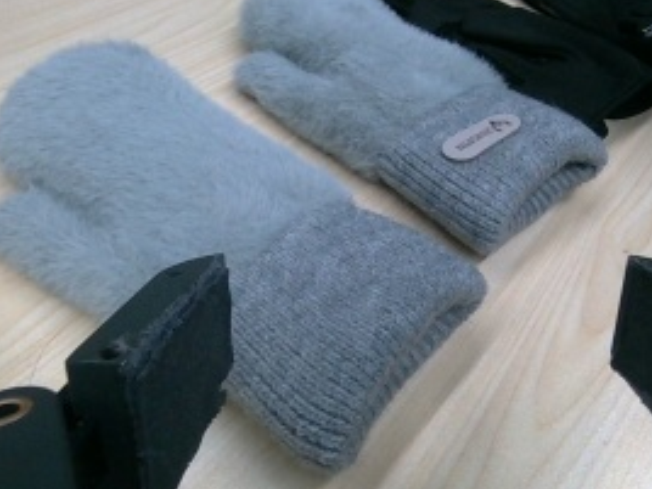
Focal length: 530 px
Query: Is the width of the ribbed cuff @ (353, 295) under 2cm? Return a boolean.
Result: false
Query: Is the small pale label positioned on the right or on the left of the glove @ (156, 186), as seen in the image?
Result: right
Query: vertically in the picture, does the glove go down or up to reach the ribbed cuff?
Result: down
